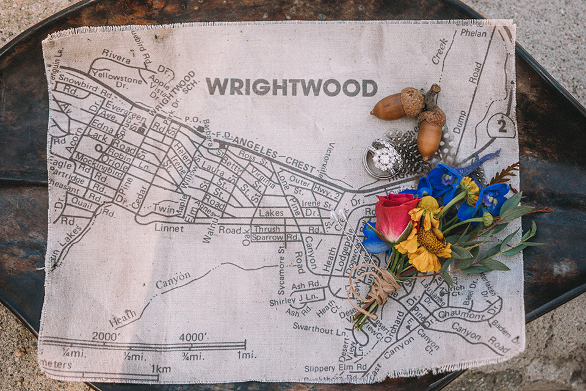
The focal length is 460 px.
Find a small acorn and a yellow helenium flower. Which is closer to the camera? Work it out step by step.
Small acorn: at (430, 132), depth ≈ 25.2 cm
Yellow helenium flower: at (425, 248), depth ≈ 22.7 cm
Comparison: 22.7 < 25.2
Answer: yellow helenium flower
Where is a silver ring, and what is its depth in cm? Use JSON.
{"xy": [382, 159], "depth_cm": 24.9}
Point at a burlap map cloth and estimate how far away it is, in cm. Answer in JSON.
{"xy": [254, 200], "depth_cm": 26.3}
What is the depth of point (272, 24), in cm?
26.7
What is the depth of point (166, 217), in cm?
26.3
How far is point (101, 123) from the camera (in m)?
0.27
